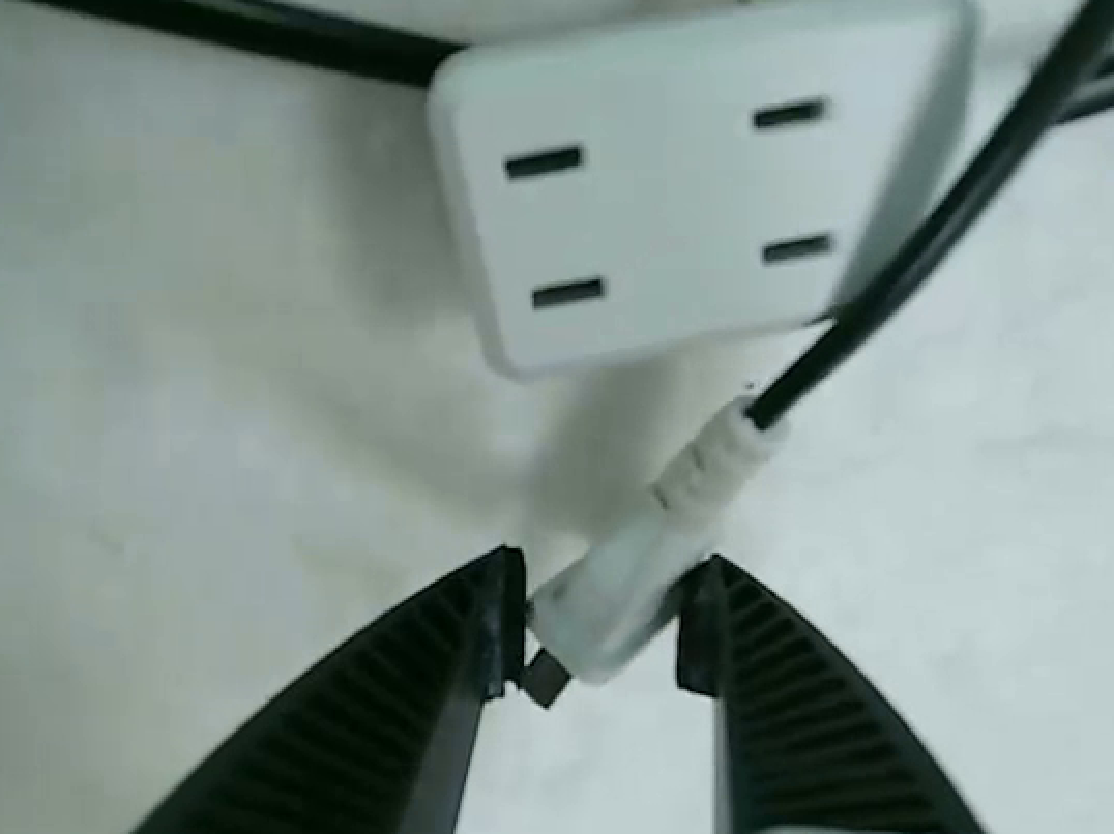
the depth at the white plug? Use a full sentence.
The camera sees the white plug at a depth of 12.1 cm.
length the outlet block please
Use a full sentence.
The longest measurement of the outlet block is around 4.9 cm.
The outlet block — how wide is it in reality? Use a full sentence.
For the outlet block, the width is 3.1 cm.
